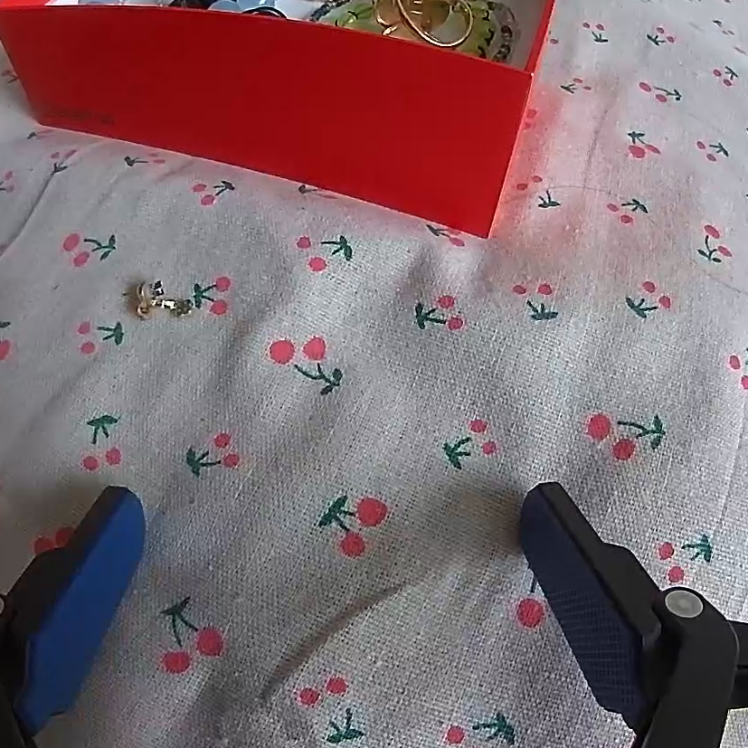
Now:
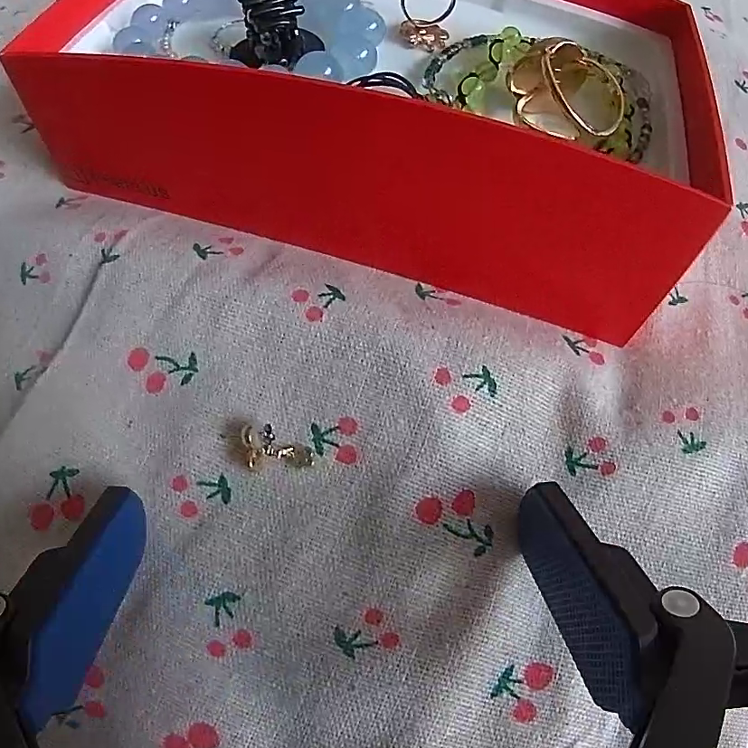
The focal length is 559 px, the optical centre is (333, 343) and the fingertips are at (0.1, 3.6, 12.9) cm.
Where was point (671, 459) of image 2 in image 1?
[519, 322]
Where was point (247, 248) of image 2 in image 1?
[168, 160]
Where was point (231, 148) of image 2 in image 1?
[153, 74]
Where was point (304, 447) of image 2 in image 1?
[185, 299]
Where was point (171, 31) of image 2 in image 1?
out of view
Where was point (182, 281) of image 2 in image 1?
[111, 182]
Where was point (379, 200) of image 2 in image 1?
[259, 106]
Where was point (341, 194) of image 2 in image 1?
[232, 105]
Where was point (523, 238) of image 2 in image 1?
[370, 128]
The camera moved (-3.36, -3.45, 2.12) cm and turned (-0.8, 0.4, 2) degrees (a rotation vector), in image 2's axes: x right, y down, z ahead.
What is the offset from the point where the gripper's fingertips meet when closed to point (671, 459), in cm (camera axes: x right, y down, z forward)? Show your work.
Match in image 1: (519, 322)
Lens distortion: too large to triangulate
Estimated depth ≈ 11.0 cm
Right of the camera ≈ 7.8 cm
Down from the camera ≈ 2.7 cm
From the fingertips = (right, down, depth) − fingertips = (7.8, 2.7, 11.0) − (0.1, 3.6, 12.9) = (7.7, -0.9, -1.9) cm
Is that point where the fingertips would close? no
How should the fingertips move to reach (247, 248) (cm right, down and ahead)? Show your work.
Match in image 1: (168, 160)
Lens distortion: too large to triangulate
Estimated depth ≈ 14.4 cm
Right of the camera = (x − centre x) × depth / focal length = (247 − 333) × 14.4 / 559 = -2.2 cm
Down from the camera = (y − centre y) × depth / focal length = (248 − 343) × 14.4 / 559 = -2.4 cm
From the fingertips = (right, down, depth) − fingertips = (-2.2, -2.4, 14.4) − (0.1, 3.6, 12.9) = (-2.3, -6.0, 1.5) cm
Is that point where the fingertips would close? no
